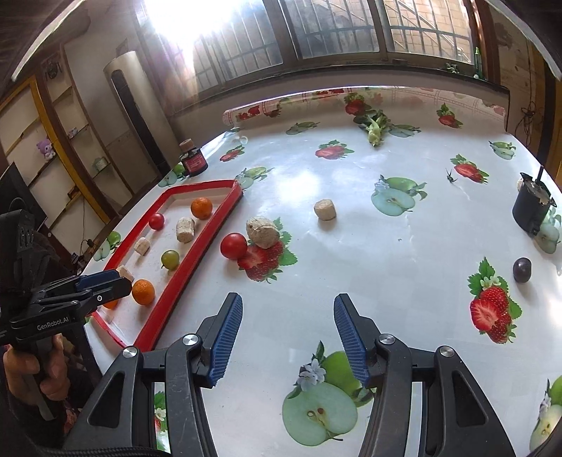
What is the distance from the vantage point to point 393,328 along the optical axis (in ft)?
0.524

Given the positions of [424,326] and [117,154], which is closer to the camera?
[424,326]

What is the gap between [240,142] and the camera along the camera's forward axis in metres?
0.567

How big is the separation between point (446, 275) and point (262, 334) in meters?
0.192

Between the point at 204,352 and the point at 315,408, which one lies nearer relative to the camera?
the point at 204,352

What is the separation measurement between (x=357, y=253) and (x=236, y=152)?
43.6cm

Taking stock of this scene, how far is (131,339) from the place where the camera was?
213 millimetres

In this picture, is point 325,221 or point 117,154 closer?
point 325,221

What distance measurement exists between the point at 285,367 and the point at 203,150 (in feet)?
2.030

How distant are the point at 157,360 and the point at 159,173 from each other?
2249mm

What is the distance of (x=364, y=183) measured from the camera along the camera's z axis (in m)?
0.296

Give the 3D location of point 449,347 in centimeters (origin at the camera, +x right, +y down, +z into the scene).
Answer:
(6.6, 4.3, 6.1)

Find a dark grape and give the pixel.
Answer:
(522, 269)

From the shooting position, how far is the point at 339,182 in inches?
12.34

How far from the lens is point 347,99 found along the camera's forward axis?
1.630 feet

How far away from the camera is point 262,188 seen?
0.355 m

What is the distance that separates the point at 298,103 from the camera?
0.499 m

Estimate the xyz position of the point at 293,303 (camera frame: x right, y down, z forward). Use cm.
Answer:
(0.7, 5.9, 20.4)
